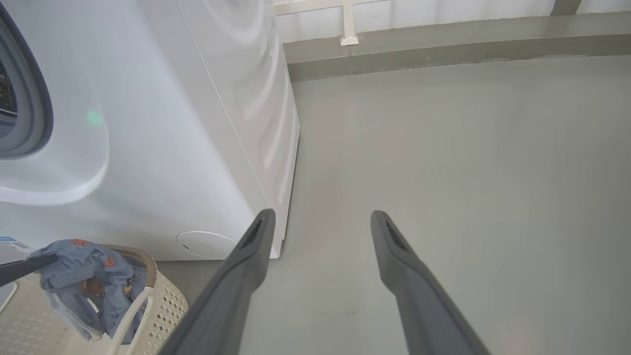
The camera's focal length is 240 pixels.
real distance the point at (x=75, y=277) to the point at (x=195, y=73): 28.0 cm.
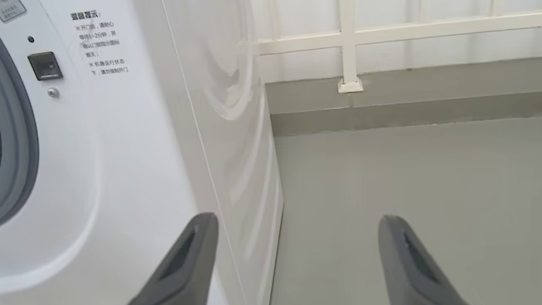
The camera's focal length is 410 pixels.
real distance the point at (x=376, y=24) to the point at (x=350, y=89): 18.8 cm.
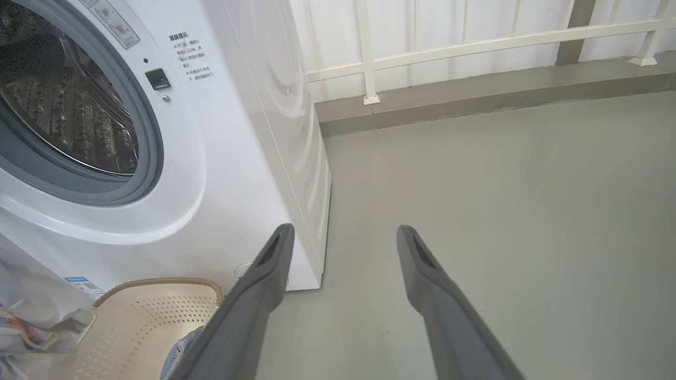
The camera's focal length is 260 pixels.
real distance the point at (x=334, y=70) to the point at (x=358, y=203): 57.2 cm.
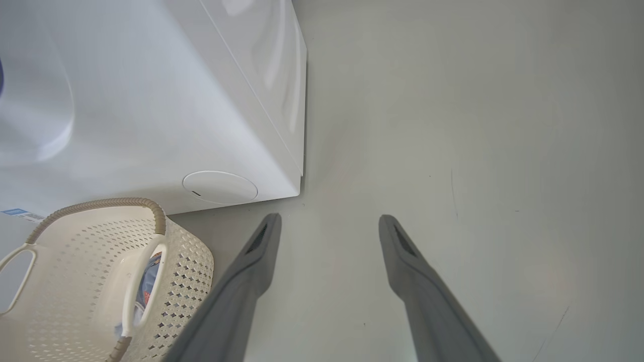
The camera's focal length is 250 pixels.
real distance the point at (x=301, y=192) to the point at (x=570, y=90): 46.3 cm.
